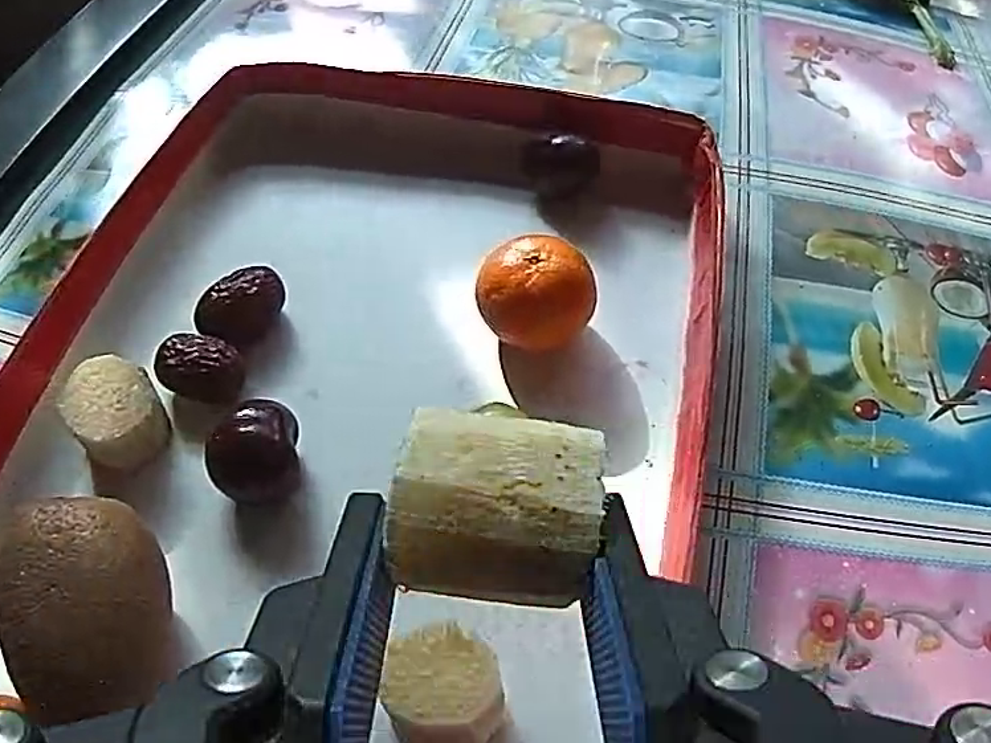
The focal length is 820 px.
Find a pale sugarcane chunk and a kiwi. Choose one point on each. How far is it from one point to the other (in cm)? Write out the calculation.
Pale sugarcane chunk: at (497, 498), depth: about 10.6 cm
Kiwi: at (81, 607), depth: about 16.4 cm
Offset in the image plane: about 10.5 cm
Depth offset = 16.4 - 10.6 = 5.8 cm
Distance = sqrt(offset in the image plane^2 + depth offset^2) = sqrt(10.5^2 + 5.8^2) = 12.0 cm
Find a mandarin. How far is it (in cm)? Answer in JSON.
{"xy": [537, 290], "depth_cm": 23.7}
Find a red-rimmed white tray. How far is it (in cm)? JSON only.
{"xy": [694, 338], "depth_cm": 23.8}
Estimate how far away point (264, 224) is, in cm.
29.8
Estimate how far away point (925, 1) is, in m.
0.429
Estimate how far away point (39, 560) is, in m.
0.167
